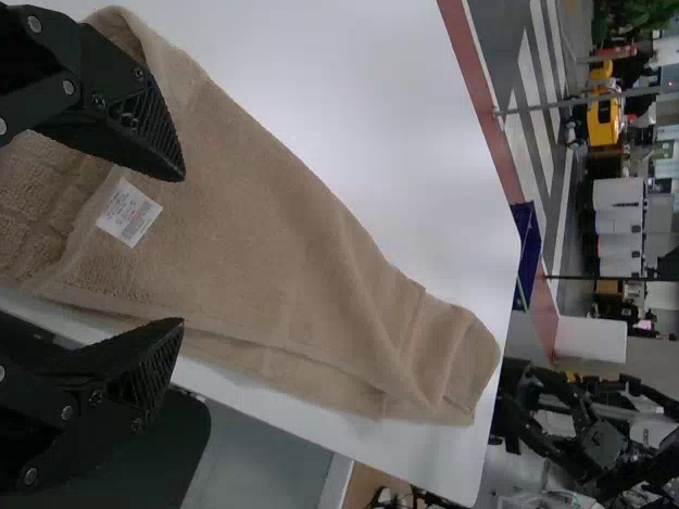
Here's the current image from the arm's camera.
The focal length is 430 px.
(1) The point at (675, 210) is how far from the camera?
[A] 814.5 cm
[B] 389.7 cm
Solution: [A] 814.5 cm
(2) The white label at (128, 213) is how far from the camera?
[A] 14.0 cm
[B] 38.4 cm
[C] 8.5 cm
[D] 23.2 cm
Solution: [D] 23.2 cm
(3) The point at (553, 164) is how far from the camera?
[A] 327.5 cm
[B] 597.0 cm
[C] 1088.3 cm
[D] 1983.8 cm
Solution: [B] 597.0 cm
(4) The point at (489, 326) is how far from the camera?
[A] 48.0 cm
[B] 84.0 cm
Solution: [B] 84.0 cm
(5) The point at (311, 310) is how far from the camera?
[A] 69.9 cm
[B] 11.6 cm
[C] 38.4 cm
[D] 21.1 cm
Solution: [C] 38.4 cm
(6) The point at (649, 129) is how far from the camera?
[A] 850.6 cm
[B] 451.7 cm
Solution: [A] 850.6 cm
